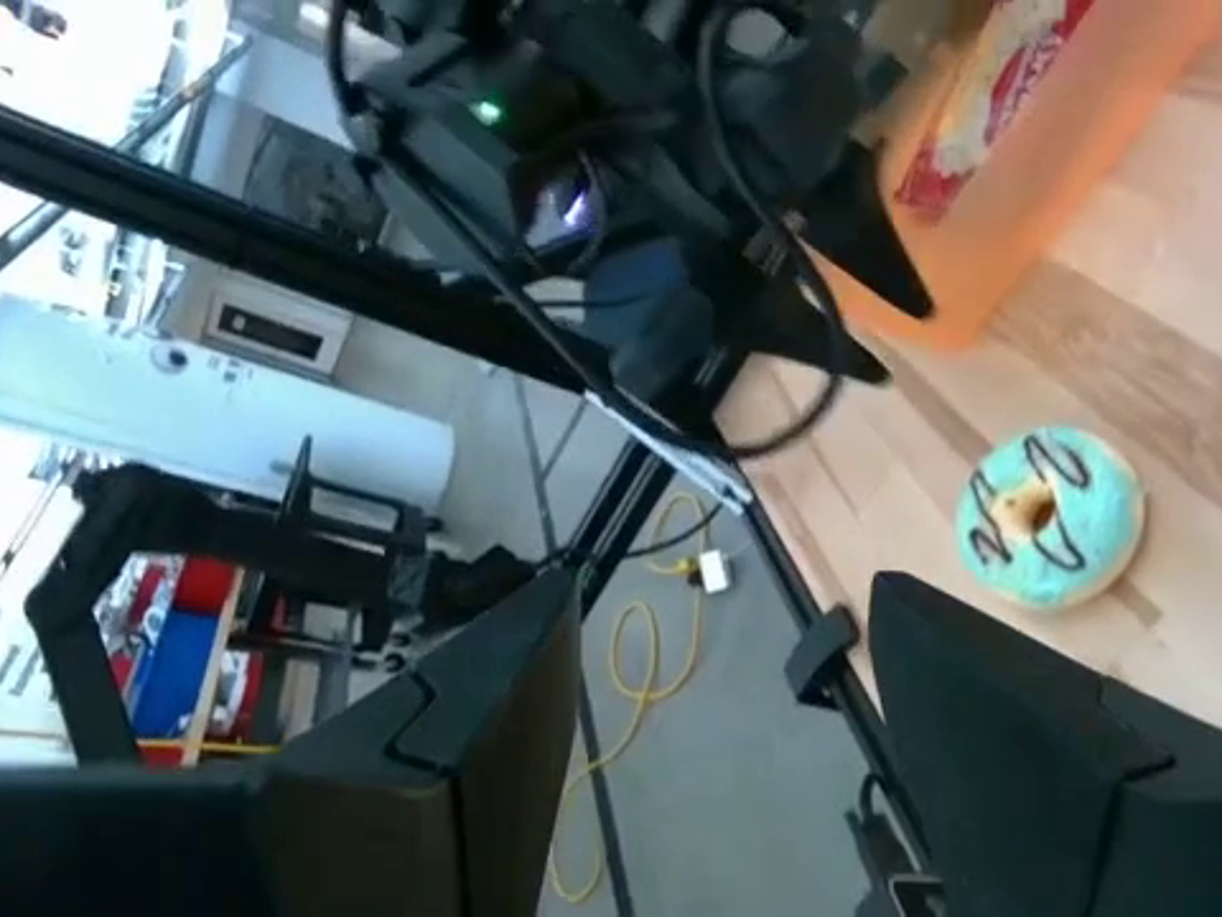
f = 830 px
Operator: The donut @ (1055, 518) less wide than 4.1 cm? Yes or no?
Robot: no
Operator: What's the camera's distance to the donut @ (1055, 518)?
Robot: about 347 mm
